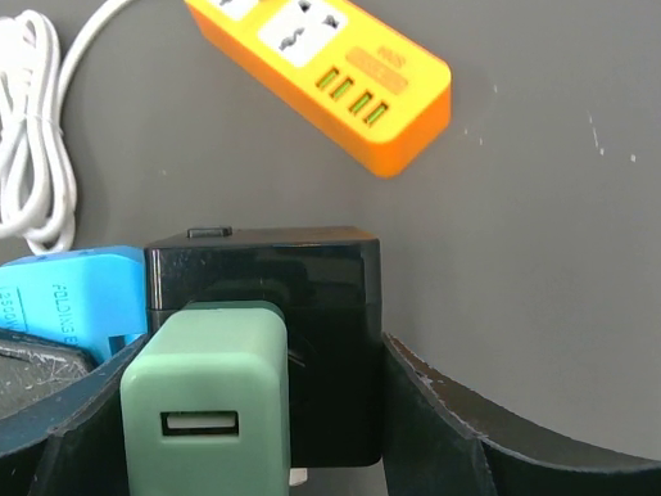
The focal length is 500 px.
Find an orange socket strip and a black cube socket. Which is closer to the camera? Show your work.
Orange socket strip: at (358, 80), depth ≈ 22.8 cm
Black cube socket: at (318, 273), depth ≈ 12.5 cm
Depths: 12.5 < 22.8
Answer: black cube socket
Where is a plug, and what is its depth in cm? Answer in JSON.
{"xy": [80, 298], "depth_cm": 15.6}
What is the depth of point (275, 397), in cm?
9.2
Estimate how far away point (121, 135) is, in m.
0.300
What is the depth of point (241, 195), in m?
0.265
